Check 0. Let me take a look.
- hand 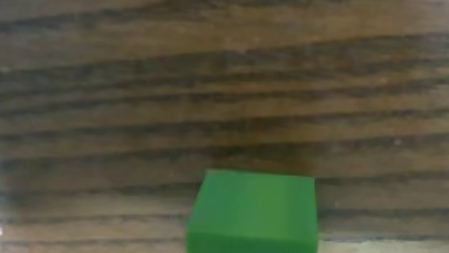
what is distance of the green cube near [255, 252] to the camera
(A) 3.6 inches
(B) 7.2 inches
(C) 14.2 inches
A
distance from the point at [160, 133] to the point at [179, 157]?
0.3 inches.
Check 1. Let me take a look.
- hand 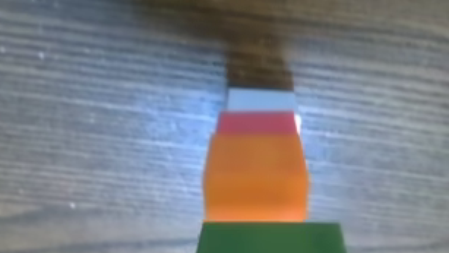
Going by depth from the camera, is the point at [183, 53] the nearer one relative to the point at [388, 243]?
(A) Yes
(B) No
A
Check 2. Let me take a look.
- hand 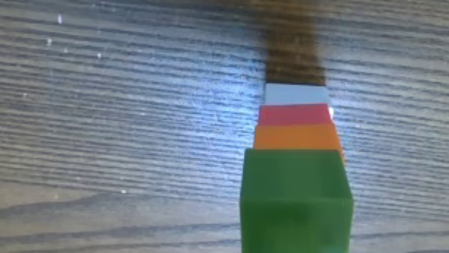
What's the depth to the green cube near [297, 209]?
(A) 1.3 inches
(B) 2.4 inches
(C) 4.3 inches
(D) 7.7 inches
C
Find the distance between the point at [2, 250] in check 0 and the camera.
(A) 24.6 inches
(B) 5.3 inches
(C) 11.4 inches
B
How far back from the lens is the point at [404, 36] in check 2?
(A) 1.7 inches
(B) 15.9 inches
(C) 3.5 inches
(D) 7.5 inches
D
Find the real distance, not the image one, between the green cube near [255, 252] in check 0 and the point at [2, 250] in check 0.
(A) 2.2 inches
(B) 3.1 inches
B
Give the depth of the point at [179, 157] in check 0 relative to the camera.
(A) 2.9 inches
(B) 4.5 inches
B
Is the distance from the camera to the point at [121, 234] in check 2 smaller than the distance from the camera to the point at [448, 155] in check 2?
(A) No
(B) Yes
A
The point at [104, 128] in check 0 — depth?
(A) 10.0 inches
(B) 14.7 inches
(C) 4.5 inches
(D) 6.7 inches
C
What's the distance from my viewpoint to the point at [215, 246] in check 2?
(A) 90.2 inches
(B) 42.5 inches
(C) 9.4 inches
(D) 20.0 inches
C
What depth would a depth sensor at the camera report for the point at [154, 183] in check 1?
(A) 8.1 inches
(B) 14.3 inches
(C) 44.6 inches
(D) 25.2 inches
A
